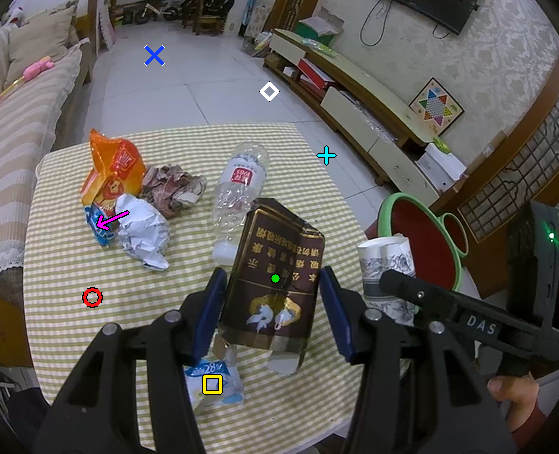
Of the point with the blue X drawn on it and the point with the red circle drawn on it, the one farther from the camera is the point with the blue X drawn on it.
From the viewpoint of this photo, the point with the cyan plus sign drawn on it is 123.7 cm away.
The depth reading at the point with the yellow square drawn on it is 16.8 cm.
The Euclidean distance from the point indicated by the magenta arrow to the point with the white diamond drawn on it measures 162.1 cm.
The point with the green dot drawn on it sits 10.4 cm from the camera.
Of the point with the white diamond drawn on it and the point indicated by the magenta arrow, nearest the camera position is the point indicated by the magenta arrow.
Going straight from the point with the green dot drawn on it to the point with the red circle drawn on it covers 23.9 cm.
